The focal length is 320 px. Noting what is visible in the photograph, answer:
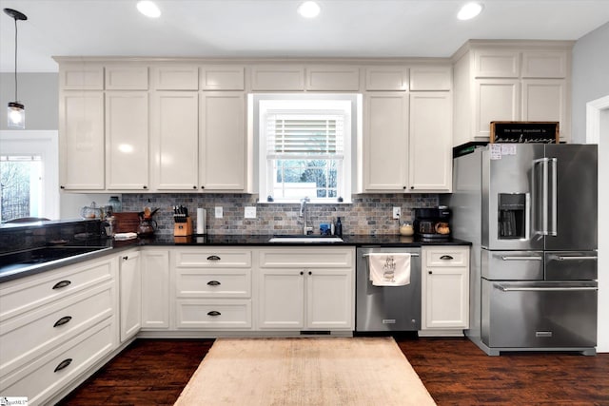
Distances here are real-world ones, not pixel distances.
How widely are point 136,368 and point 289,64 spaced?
299 cm

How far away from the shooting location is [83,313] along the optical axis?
2.17m

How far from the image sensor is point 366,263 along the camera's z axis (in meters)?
2.92

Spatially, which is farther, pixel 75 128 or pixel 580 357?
pixel 75 128

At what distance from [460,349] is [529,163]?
1683mm

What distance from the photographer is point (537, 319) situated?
8.79 feet

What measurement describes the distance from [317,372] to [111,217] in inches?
112

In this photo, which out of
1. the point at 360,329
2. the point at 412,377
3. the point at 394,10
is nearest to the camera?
the point at 412,377

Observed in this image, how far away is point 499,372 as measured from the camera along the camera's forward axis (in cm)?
245

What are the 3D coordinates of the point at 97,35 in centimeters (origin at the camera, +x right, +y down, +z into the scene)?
(-182, -147, 285)

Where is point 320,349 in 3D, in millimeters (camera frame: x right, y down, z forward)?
(79, 734, 1625)

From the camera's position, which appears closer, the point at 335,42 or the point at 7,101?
the point at 335,42

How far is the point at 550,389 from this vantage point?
2238 millimetres

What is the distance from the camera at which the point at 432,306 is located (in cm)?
298

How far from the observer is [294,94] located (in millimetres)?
3346

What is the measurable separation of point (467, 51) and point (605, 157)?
1480 mm

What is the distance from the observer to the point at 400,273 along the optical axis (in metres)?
2.90

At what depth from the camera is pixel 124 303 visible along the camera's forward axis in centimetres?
267

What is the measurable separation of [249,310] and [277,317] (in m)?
0.26

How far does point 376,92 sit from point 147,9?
209cm

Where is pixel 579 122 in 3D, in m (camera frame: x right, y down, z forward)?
(2.43, -0.71, 2.86)

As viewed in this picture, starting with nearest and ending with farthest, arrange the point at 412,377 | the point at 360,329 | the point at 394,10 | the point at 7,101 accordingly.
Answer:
the point at 412,377
the point at 394,10
the point at 360,329
the point at 7,101

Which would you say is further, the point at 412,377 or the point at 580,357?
the point at 580,357
